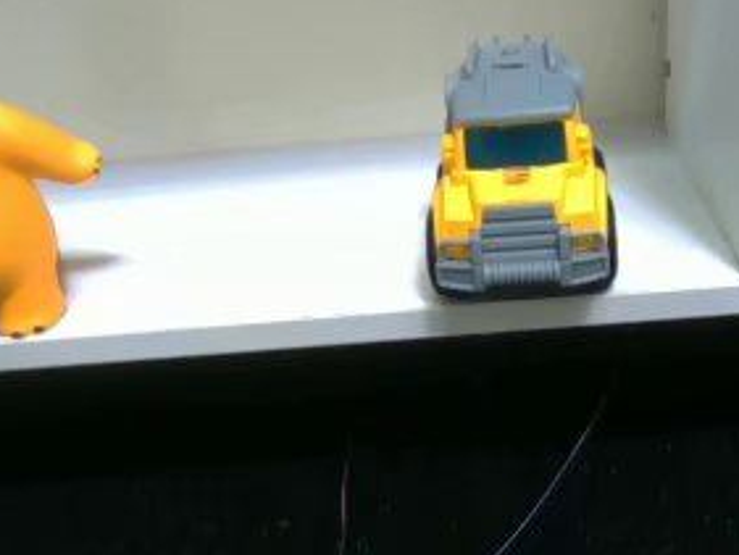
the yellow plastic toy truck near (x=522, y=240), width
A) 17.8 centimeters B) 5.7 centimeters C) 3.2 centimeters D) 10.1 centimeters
B
